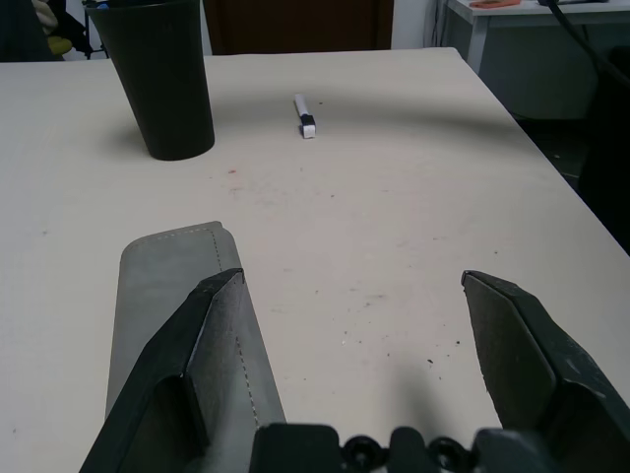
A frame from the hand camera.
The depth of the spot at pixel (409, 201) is 26.3 centimetres.
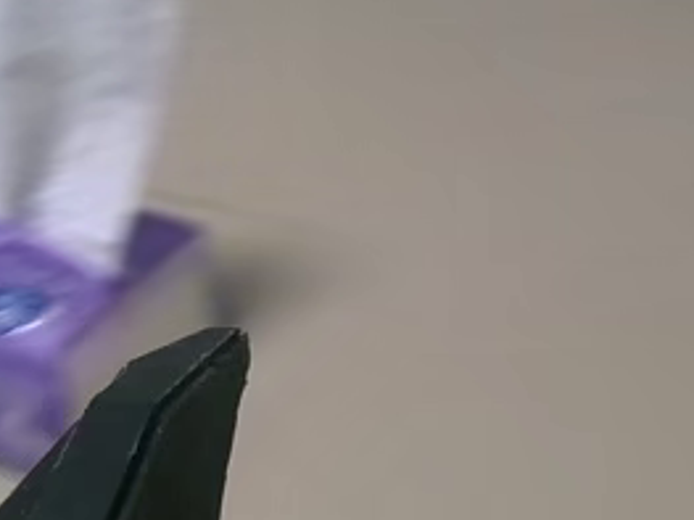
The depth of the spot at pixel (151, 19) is 37.3 centimetres.
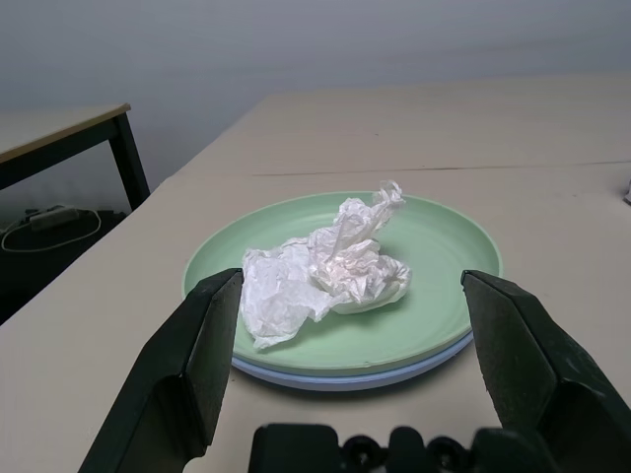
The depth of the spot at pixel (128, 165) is 114.3 centimetres.
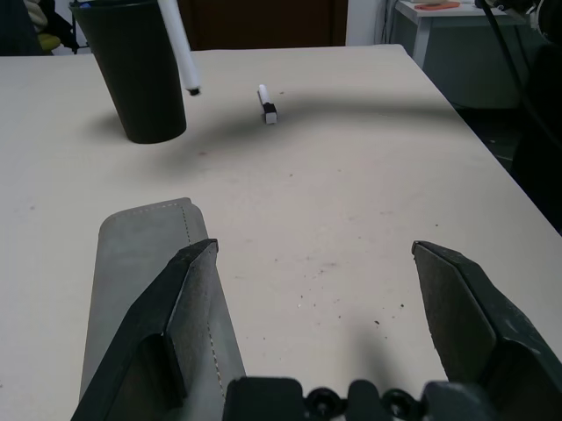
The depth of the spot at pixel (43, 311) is 17.7 centimetres.
